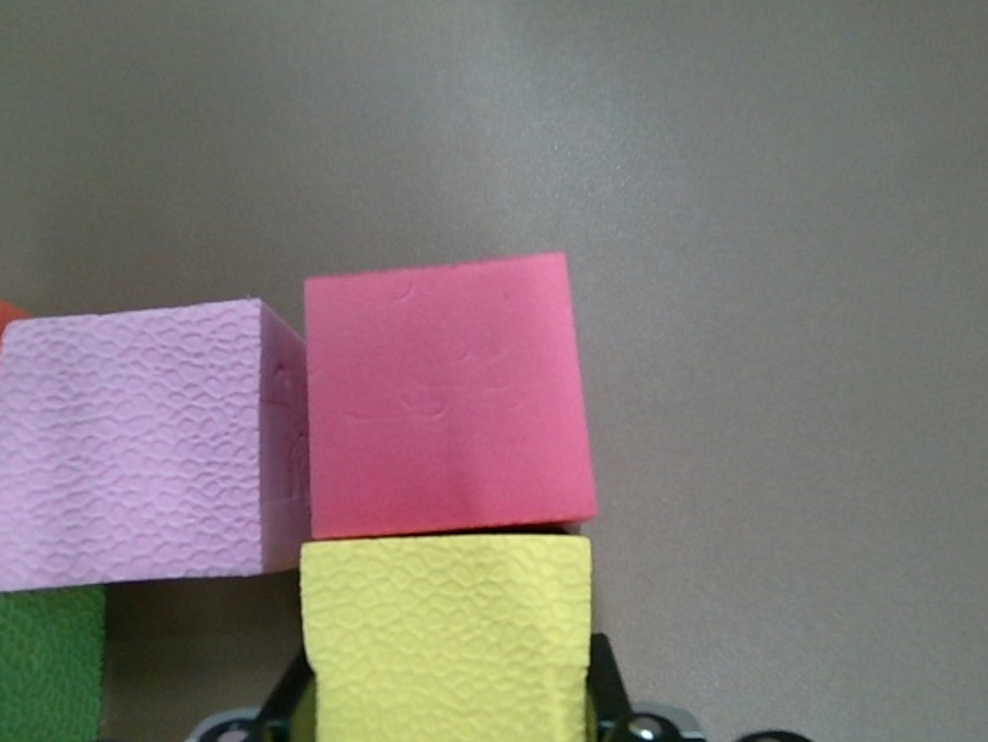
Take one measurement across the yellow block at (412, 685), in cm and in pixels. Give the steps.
True size: about 5.3 cm
Endpoints: (319, 685), (582, 685)
Size in pixels = 582 - 319 = 263 px
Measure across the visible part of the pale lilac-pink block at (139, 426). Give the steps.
True size: about 5.6 cm
Endpoints: (132, 312), (149, 579)
Size in pixels = sqrt((149 - 132)^2 + (579 - 312)^2) = 268 px
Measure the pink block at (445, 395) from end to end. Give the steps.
True size: about 5.8 cm
Endpoints: (309, 406), (581, 386)
Size in pixels = sqrt((581 - 309)^2 + (406 - 386)^2) = 273 px
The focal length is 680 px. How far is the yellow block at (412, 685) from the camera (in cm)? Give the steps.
Depth = focal length * true size / size in pixels = 680 * 5.3 / 263 = 13.7 cm
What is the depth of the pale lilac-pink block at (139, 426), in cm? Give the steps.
Depth = focal length * true size / size in pixels = 680 * 5.6 / 268 = 14.2 cm
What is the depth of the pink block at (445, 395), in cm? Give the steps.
Depth = focal length * true size / size in pixels = 680 * 5.8 / 273 = 14.4 cm
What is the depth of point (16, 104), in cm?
23.5
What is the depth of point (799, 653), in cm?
18.9
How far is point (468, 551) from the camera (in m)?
0.14
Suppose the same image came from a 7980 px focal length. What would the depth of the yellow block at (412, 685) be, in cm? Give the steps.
Depth = focal length * true size / size in pixels = 7980 * 5.3 / 263 = 160.8 cm
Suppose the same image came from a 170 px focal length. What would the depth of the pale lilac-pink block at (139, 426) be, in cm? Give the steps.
Depth = focal length * true size / size in pixels = 170 * 5.6 / 268 = 3.6 cm
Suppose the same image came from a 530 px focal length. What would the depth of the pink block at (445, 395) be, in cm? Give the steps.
Depth = focal length * true size / size in pixels = 530 * 5.8 / 273 = 11.3 cm
